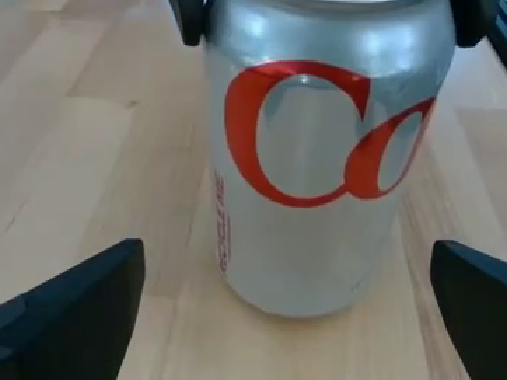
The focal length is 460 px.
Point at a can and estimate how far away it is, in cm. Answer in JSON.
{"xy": [331, 21], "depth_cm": 9.6}
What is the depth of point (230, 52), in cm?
10.6
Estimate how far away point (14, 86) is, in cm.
28.3
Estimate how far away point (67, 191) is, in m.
0.220
